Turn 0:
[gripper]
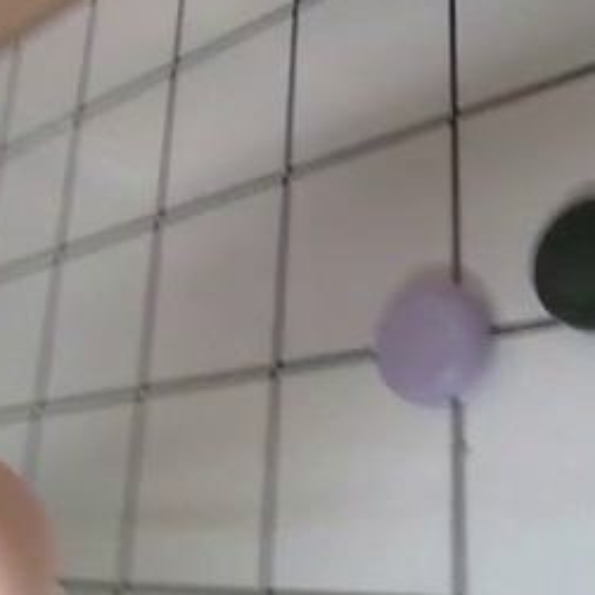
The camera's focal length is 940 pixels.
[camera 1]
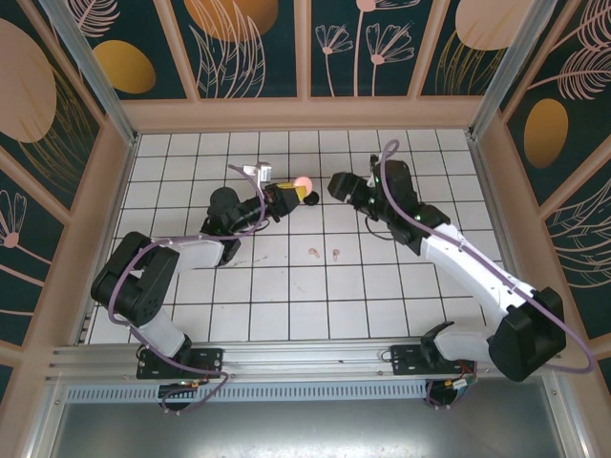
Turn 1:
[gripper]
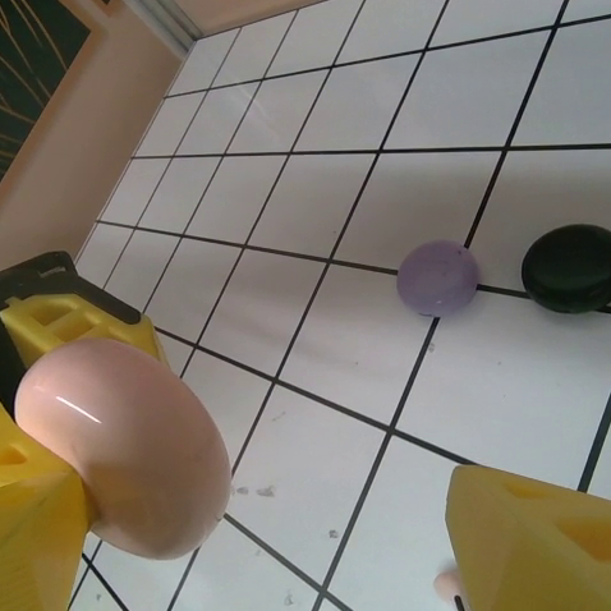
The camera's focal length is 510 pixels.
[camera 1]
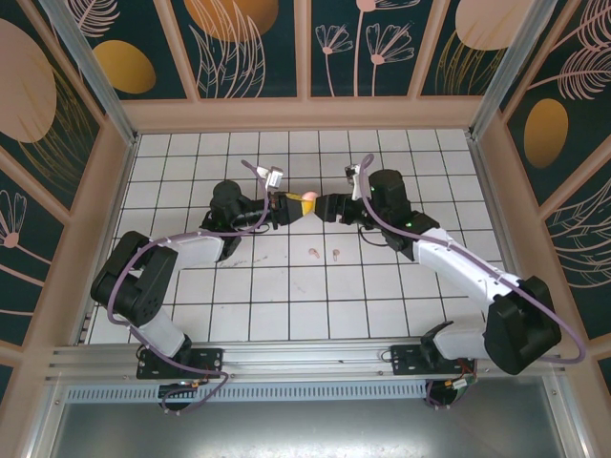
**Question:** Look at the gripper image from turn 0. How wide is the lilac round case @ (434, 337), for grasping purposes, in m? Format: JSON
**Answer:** {"result_m": 0.046}

